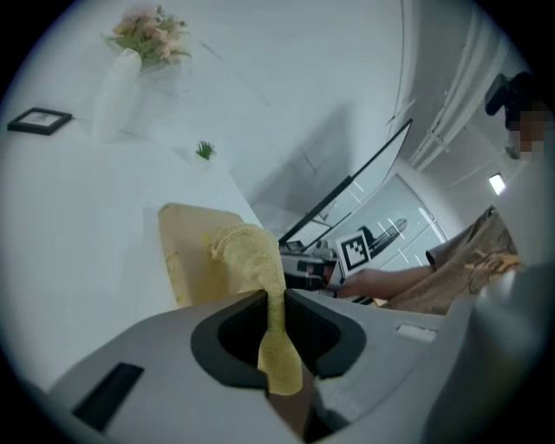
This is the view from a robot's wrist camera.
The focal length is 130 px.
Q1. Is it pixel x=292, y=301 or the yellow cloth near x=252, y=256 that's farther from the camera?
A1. The yellow cloth near x=252, y=256

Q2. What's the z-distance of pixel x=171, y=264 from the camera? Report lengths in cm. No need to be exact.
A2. Approximately 13 centimetres

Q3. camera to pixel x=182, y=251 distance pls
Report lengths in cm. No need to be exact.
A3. Approximately 14 centimetres

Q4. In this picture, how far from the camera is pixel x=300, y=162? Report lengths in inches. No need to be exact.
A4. Approximately 31 inches

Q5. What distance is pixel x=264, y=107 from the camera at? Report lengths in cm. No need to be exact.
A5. Approximately 39 centimetres

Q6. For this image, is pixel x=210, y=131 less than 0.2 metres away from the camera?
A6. No

